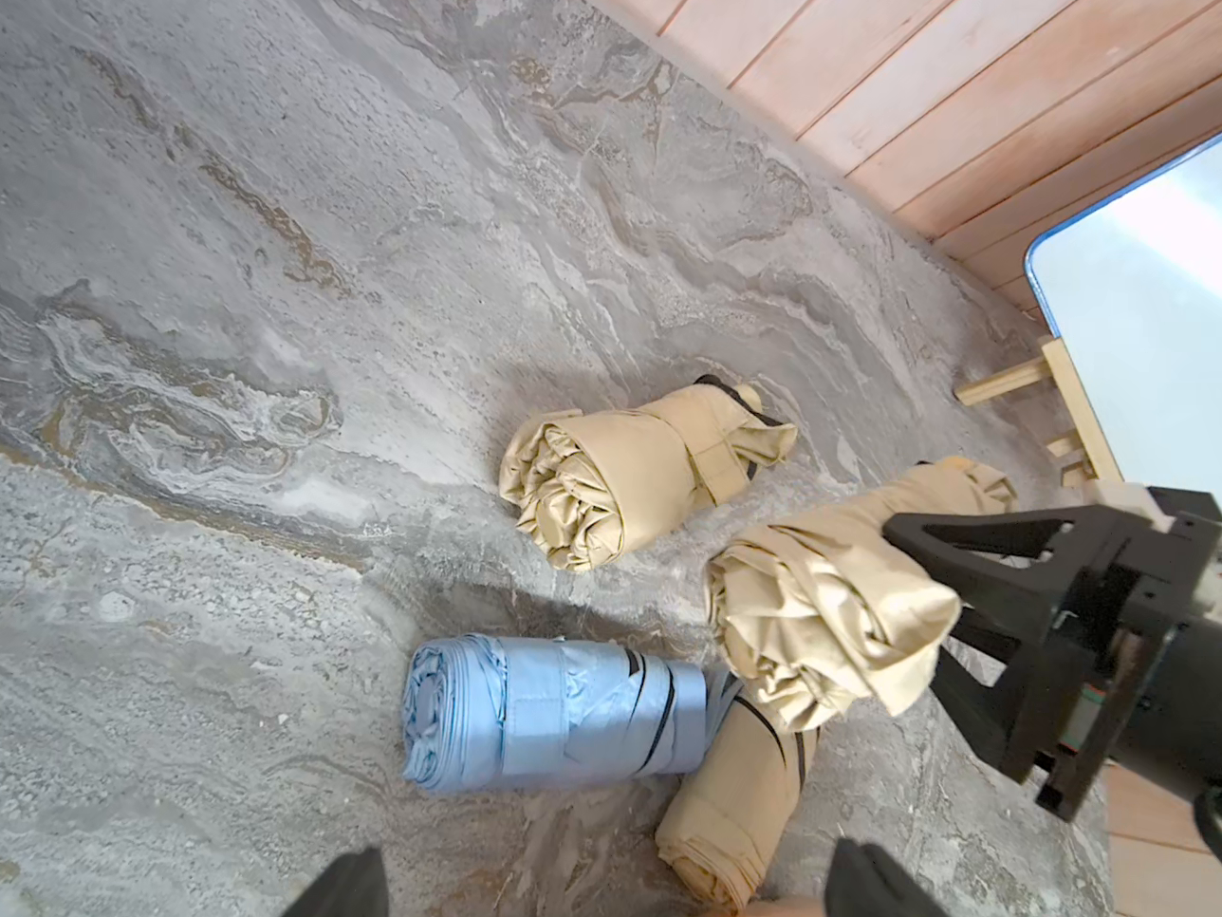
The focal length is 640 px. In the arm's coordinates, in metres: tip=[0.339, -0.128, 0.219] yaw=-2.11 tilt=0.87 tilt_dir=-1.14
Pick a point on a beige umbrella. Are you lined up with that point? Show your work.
Beige umbrella: at (816, 607)
Where the gripper would land if lowered straight down: (332, 735)
Offset right in the image ~ 0.130 m
Offset up in the image ~ 0.044 m
Image right, in the arm's axes = (cos(yaw), sin(yaw)) = (cos(-2.11), sin(-2.11)) = (-0.513, -0.858)
Image up, in the arm's axes = (-sin(yaw), cos(yaw)) = (0.858, -0.513)
Move = offset right * image right + offset up * image up = 0.130 * (-0.513, -0.858) + 0.044 * (0.858, -0.513) = (-0.029, -0.134) m
Goal = tip + move = (0.339, -0.128) + (-0.029, -0.134) = (0.310, -0.262) m
Distance to move = sqrt((-0.029)**2 + (-0.134)**2) = 0.137 m
Lined up (within 0.02 m)? 0.137 >= 0.02, so no
